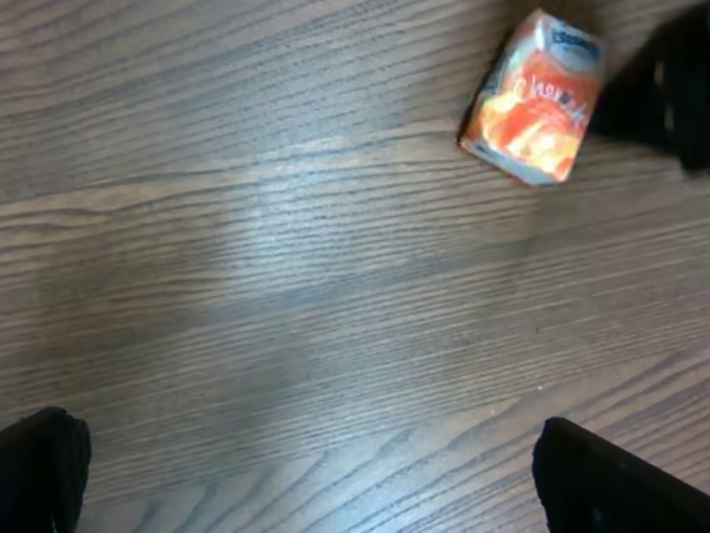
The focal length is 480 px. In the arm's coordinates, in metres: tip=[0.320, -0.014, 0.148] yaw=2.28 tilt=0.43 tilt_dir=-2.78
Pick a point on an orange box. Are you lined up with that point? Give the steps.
Orange box: pixel (533, 108)
Where the gripper would land: (257, 317)
Gap right in the image ~ 0.136 m
Gap up in the image ~ 0.108 m
Image right, in the arm's axes = (cos(yaw), sin(yaw)) = (cos(2.28), sin(2.28)) = (-0.651, 0.759)
Image up, in the arm's axes = (-sin(yaw), cos(yaw)) = (-0.759, -0.651)
Move = gap right * image right + gap up * image up = 0.136 * (-0.651, 0.759) + 0.108 * (-0.759, -0.651) = (-0.171, 0.033) m
Target = tip + move = (0.320, -0.014) + (-0.171, 0.033) = (0.149, 0.019) m
Distance to move = sqrt((-0.171)**2 + 0.033**2) = 0.174 m
Lined up (within 0.02 m)? 0.174 >= 0.02, so no
